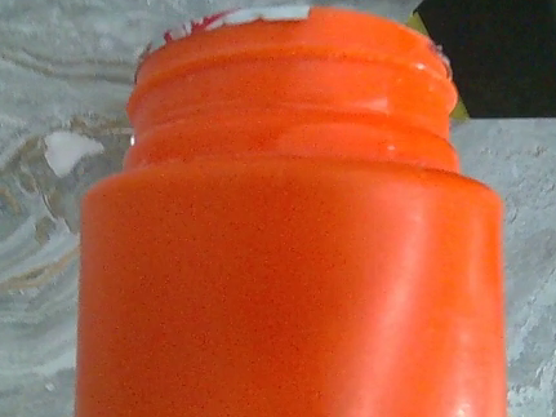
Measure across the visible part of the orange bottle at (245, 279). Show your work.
Physical size ≈ 5.2 cm
Endpoints: (80, 279), (502, 279)
Apparent size = 502 - 80 = 422 px
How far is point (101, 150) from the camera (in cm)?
20.3
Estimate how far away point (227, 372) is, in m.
0.050
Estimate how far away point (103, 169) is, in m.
0.200
